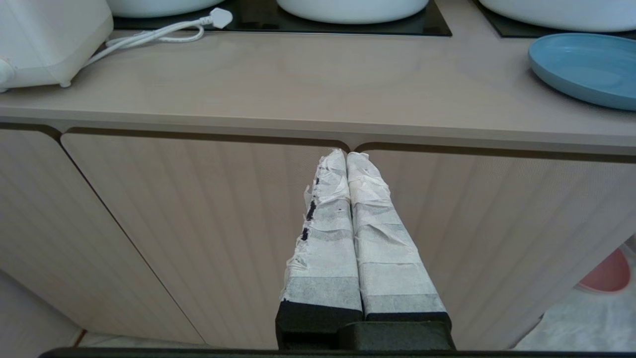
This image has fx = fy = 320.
When you look at this picture and think about how far things are from the camera, which would you say is nearer, the surface at <600, 336> or the surface at <573, 38>?
(A) the surface at <573, 38>
(B) the surface at <600, 336>
Answer: (A)
What is the depth value of the surface at <31, 117>?
(A) 240 millimetres
(B) 436 millimetres
(C) 132 millimetres
Answer: (B)
Distance from camera: which is greater, the surface at <208, 337> or the surface at <573, 242>?
(A) the surface at <573, 242>
(B) the surface at <208, 337>
Answer: (B)
whats closer to the camera the surface at <450, 126> or the surface at <237, 340>
(A) the surface at <237, 340>
(B) the surface at <450, 126>
Answer: (B)
